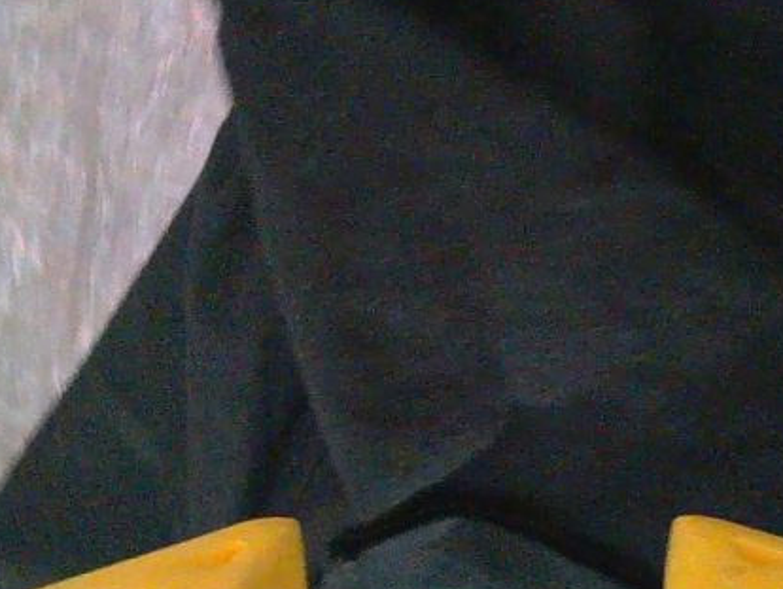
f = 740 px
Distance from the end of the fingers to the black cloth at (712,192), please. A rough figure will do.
It measures 7 cm.
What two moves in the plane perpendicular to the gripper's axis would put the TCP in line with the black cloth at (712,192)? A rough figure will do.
Move the gripper 4 cm right and 3 cm up.
